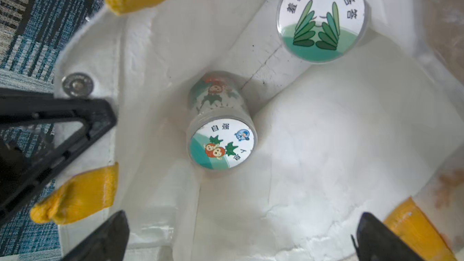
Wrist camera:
**What left/right and up/down correction puts the green leaf lid jar @ (321, 14) dead ahead of the jaws? [cm] Use signs: + is left and up.**
(-6.8, +5.7)

**In this image, how far are the gripper's fingertips from the orange fruit lid jar @ (222, 143)? [cm]**
17.4

**How far must the jaws travel forward to reach the level of the green leaf lid jar @ (321, 14)? [cm]**
15.4

